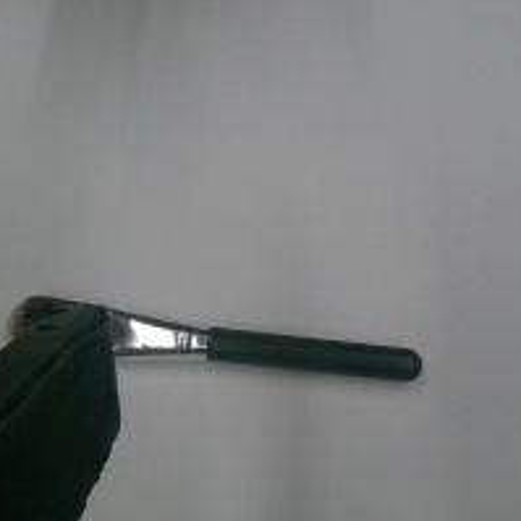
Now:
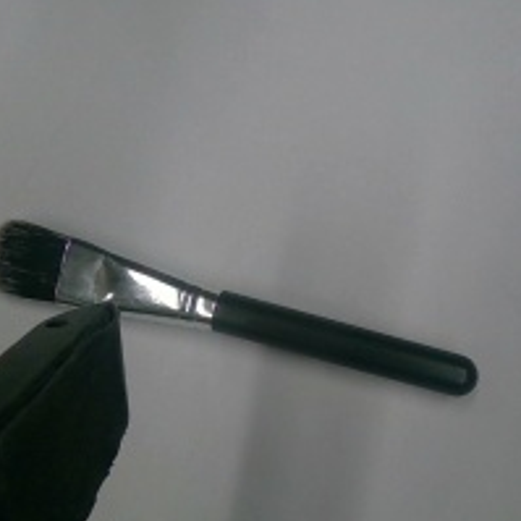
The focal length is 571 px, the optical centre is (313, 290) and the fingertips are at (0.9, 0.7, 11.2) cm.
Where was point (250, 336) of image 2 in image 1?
[238, 359]
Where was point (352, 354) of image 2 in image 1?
[321, 360]
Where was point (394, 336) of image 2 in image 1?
[352, 341]
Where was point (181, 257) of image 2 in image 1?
[173, 307]
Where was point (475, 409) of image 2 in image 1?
[425, 393]
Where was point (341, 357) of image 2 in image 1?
[313, 363]
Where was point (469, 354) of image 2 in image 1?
[414, 347]
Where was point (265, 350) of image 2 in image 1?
[251, 372]
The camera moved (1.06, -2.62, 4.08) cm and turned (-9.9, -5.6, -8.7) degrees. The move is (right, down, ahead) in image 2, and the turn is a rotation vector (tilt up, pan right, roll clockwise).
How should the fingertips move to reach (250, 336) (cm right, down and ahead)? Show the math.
Same point in image 1: (238, 359)
Lens distortion: small
Without the rotation = (238, 359) rotated by (9.9, 5.6, 8.7) degrees = (292, 252)
Disparity in y = 252 - 336 = -84 px
Pixels from centre = 252 - 290 = -38 px
Depth = (focal length * move down - pixels from centre * move ahead) / disparity = (571 * (-2.62) - (-38) * 4.08) / (-84) = (-1496.02 - (-155.04)) / (-84) = -1340.98 / (-84) = 16.0 cm
Right of the camera = (x - centre x) * depth / focal length = (250 - 313) * 16.0 / 571 = -1.8 cm
Down from the camera = (y - centre y) * depth / focal length = (336 - 290) * 16.0 / 571 = 1.3 cm
Offset = (right, down, depth) - fingertips = (-1.8, 1.3, 16.0) - (0.9, 0.7, 11.2) = (-2.7, 0.6, 4.8) cm
Between the fingers? no
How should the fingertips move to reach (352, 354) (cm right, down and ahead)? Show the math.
Same point in image 1: (321, 360)
Lens distortion: small
Without the rotation = (321, 360) rotated by (9.9, 5.6, 8.7) degrees = (374, 266)
Disparity in y = 266 - 354 = -88 px
Pixels from centre = 266 - 290 = -24 px
Depth = (focal length * move down - pixels from centre * move ahead) / disparity = (571 * (-2.62) - (-24) * 4.08) / (-88) = (-1496.02 - (-97.92)) / (-88) = -1398.1 / (-88) = 15.9 cm
Right of the camera = (x - centre x) * depth / focal length = (352 - 313) * 15.9 / 571 = 1.1 cm
Down from the camera = (y - centre y) * depth / focal length = (354 - 290) * 15.9 / 571 = 1.8 cm
Offset = (right, down, depth) - fingertips = (1.1, 1.8, 15.9) - (0.9, 0.7, 11.2) = (0.2, 1.1, 4.7) cm
Between the fingers? no
